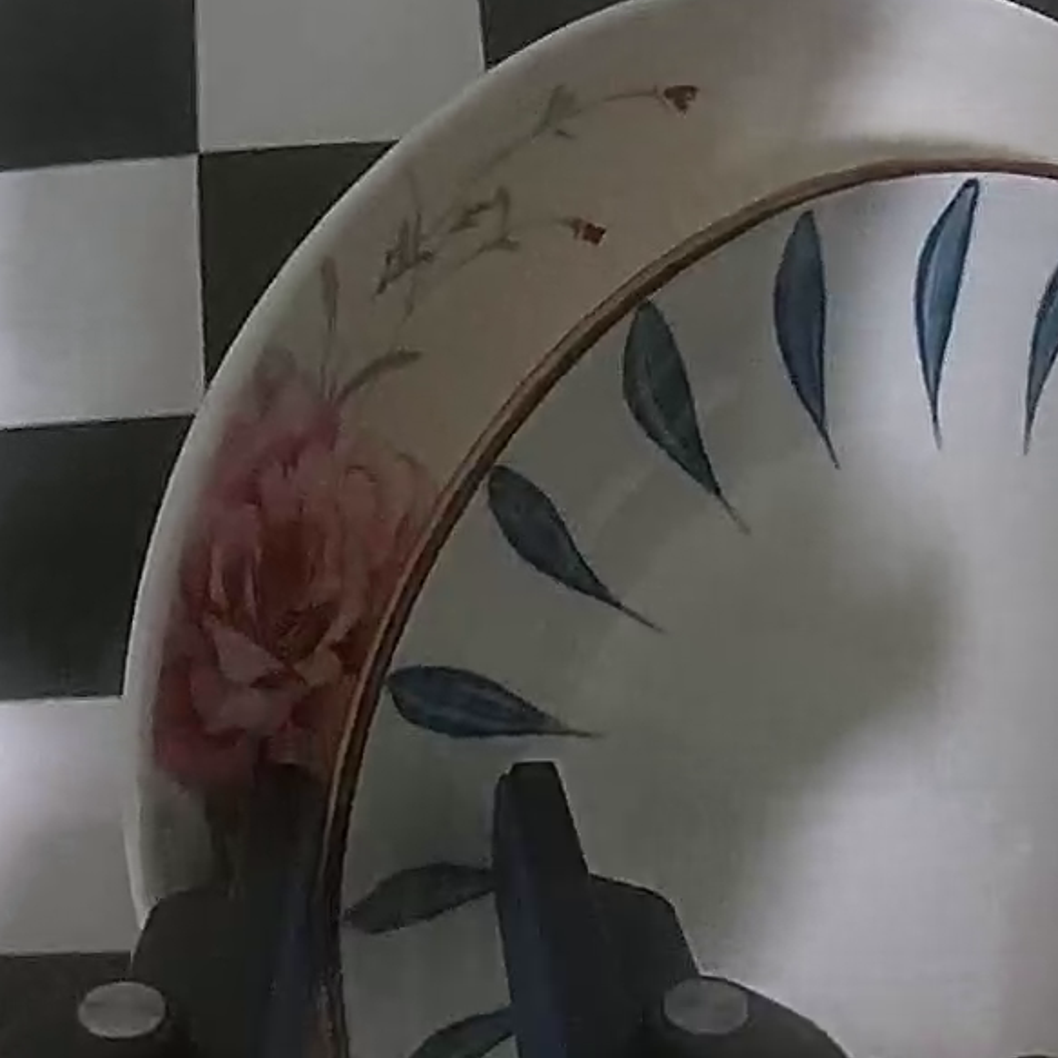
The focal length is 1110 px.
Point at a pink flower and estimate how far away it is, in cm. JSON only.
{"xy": [305, 529], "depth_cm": 11.9}
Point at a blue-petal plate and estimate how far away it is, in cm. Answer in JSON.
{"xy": [931, 577], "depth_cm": 14.5}
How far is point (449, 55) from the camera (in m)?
0.16
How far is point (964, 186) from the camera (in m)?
0.12
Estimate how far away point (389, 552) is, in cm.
12.2
